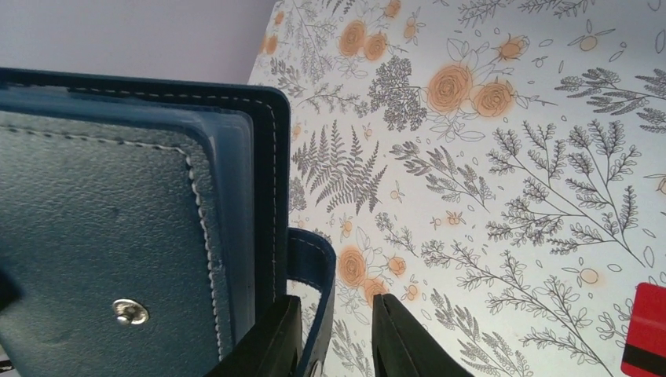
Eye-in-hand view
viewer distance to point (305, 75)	43.7 cm.
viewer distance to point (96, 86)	7.1 cm.
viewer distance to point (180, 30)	48.8 cm.
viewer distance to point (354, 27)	37.7 cm.
